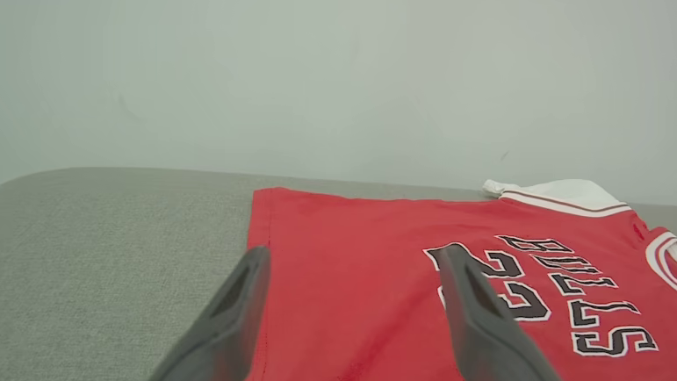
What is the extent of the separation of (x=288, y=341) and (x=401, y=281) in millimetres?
96

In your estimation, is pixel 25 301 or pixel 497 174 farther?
pixel 497 174

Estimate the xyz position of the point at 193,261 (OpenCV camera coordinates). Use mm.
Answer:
(-107, 53, 316)

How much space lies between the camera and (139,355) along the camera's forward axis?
0.775 ft

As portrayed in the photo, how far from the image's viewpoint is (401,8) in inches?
22.79

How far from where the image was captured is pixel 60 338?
242 millimetres

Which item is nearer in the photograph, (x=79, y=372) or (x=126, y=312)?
(x=79, y=372)

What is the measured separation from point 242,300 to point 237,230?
0.279 metres

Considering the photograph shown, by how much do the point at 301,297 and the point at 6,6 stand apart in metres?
0.558

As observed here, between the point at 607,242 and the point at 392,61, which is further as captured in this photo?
the point at 392,61

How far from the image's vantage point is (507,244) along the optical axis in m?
0.374

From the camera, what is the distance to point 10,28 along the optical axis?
1.809 feet

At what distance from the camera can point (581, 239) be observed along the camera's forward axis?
40.3cm

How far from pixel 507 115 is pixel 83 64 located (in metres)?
0.600

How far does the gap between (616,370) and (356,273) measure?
0.589 ft

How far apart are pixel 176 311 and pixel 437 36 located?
0.497 meters

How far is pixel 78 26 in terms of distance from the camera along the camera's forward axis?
1.830ft

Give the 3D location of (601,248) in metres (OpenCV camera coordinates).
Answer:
(0.246, 0.054, 0.391)

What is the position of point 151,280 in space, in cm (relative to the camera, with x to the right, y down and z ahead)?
(-12.9, 6.2, 29.3)

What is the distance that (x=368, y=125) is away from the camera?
2.102 ft

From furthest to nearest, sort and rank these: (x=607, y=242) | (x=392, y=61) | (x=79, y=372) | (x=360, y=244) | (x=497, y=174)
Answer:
(x=497, y=174), (x=392, y=61), (x=607, y=242), (x=360, y=244), (x=79, y=372)

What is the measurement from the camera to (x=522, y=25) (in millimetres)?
598

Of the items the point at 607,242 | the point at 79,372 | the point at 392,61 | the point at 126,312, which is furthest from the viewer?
the point at 392,61
